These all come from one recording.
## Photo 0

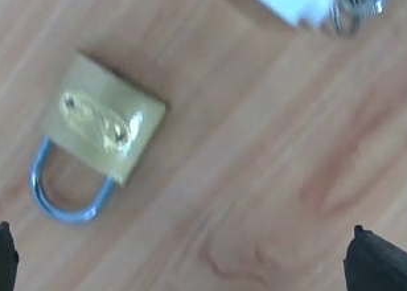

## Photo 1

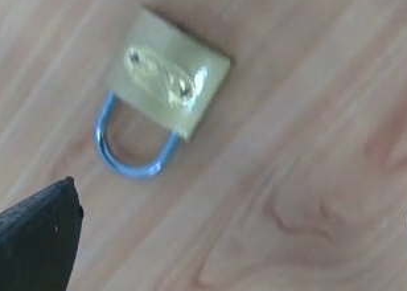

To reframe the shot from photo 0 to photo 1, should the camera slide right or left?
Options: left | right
left
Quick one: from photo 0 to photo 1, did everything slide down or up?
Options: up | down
up
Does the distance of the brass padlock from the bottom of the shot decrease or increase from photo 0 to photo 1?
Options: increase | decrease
increase
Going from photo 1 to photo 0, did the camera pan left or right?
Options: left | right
right
